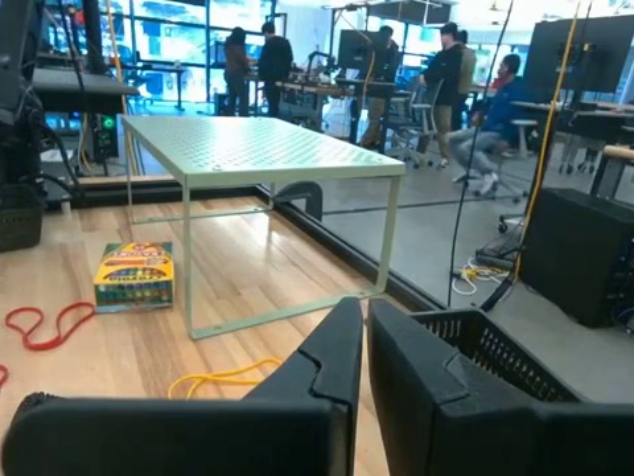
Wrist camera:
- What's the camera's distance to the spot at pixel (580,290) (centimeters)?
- 207.8 centimeters.
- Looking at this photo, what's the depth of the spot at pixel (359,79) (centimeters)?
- 375.1 centimeters.
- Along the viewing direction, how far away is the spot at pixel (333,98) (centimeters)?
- 374.1 centimeters.
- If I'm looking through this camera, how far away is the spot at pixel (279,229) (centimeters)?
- 66.8 centimeters.
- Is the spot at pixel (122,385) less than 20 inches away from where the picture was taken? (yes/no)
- Yes.
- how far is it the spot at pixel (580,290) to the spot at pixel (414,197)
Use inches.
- 79.0 inches.
